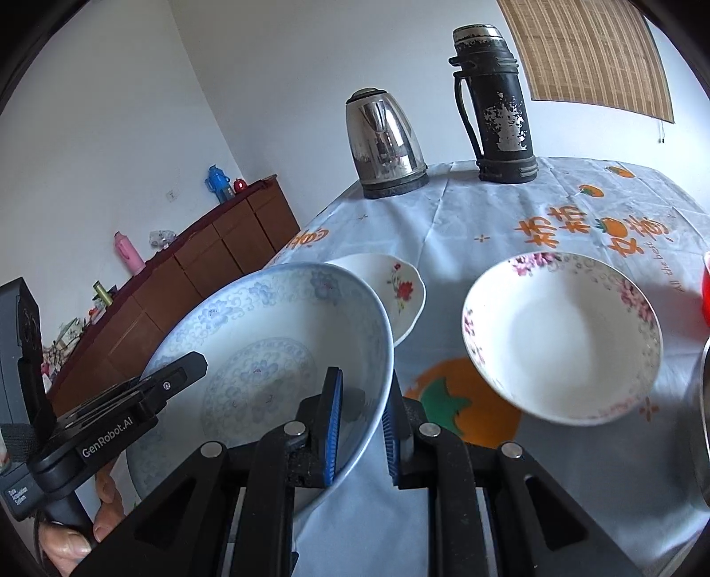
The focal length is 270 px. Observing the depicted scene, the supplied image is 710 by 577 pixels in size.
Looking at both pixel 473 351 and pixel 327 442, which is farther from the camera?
pixel 473 351

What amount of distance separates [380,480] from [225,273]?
2.064 meters

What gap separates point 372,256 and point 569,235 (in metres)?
0.260

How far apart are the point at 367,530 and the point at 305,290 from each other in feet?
0.531

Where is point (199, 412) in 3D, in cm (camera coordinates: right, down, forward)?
(-10.9, 7.3, 15.4)

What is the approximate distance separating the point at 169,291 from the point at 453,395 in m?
1.879

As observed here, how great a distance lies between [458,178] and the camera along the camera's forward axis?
20.60 inches

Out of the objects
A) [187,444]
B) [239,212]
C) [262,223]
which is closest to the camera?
[187,444]

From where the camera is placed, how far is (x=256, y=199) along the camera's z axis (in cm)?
208.4

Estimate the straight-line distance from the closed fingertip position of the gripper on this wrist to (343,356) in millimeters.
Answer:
20

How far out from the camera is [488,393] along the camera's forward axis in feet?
0.566

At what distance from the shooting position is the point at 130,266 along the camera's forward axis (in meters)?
1.436

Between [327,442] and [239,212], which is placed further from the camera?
[239,212]

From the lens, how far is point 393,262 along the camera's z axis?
290mm

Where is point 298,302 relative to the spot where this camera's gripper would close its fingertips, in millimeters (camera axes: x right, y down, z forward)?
(-41, -38, 52)

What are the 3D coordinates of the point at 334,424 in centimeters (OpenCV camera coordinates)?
(-0.8, 4.0, 8.7)

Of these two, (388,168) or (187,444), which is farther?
(388,168)

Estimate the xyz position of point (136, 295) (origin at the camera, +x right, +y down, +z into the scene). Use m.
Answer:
(-1.384, -0.063, 1.296)

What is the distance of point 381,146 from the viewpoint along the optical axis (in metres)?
0.501

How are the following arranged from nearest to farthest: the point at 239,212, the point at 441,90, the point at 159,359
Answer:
the point at 159,359 → the point at 441,90 → the point at 239,212

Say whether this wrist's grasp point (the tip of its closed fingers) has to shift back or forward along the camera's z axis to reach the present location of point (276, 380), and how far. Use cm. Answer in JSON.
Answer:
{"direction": "forward", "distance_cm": 3.1}

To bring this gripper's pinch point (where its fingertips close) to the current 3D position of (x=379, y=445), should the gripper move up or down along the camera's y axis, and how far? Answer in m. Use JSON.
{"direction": "down", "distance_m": 0.061}

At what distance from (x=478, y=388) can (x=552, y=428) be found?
65mm

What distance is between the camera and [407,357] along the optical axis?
22.4 cm

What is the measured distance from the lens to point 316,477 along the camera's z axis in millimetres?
65

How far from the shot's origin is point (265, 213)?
86.03 inches

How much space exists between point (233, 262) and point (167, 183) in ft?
3.202
